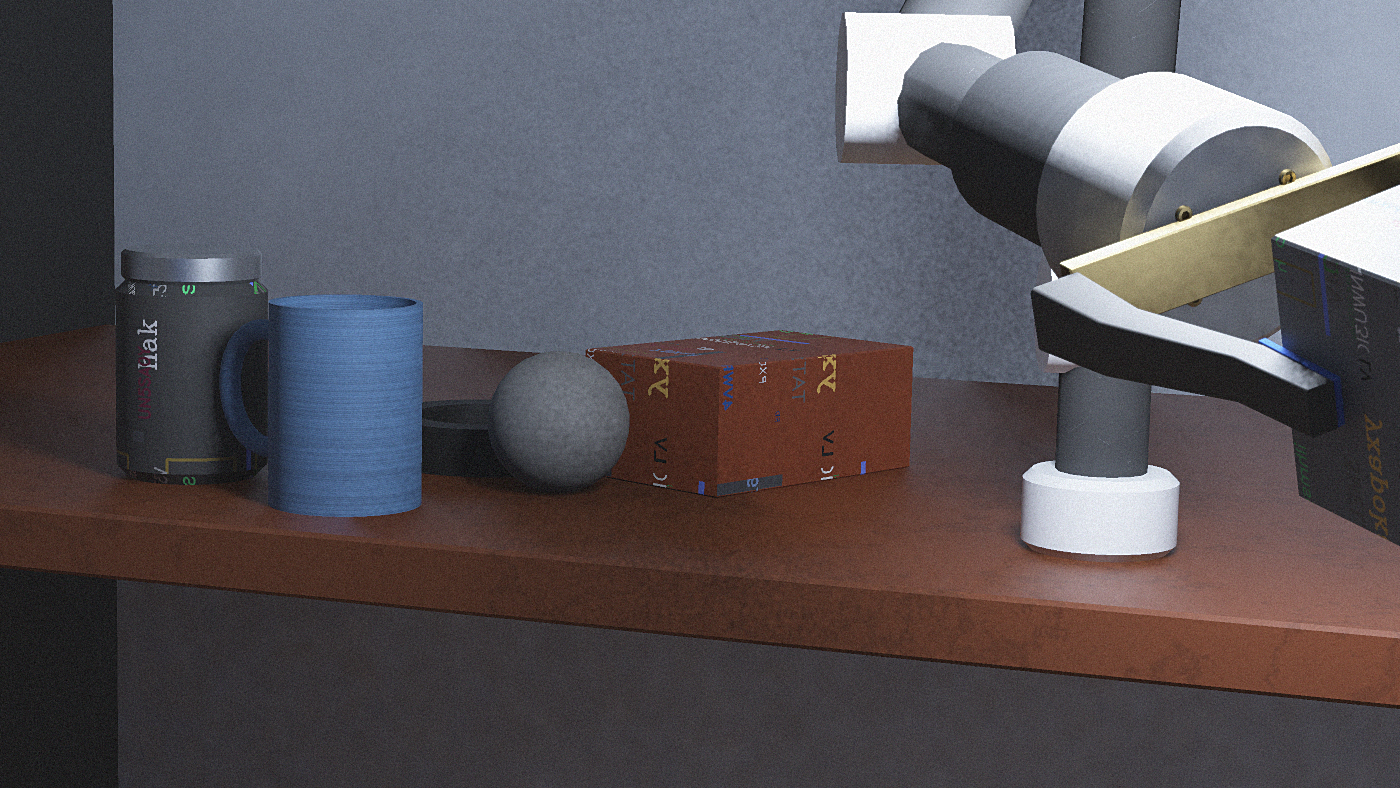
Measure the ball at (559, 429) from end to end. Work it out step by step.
Actual size: about 6.7 cm
Edge pixels: (559, 351), (559, 492)
Size in the image = 492 - 351 = 141 px
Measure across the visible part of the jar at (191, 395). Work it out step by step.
Actual size: about 11.6 cm
Edge pixels: (191, 243), (191, 484)
Size in the image = 484 - 243 = 241 px
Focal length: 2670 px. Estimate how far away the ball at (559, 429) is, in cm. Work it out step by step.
Depth = focal length * actual size / size in the image = 2670 * 6.7 / 141 = 126.9 cm
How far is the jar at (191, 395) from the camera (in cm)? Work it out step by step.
Depth = focal length * actual size / size in the image = 2670 * 11.6 / 241 = 128.5 cm
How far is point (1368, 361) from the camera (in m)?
0.64
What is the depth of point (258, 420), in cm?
130.1
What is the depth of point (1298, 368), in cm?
65.2
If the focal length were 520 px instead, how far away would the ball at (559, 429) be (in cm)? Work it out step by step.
Depth = focal length * actual size / size in the image = 520 * 6.7 / 141 = 24.7 cm
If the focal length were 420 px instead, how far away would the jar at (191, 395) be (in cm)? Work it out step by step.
Depth = focal length * actual size / size in the image = 420 * 11.6 / 241 = 20.2 cm
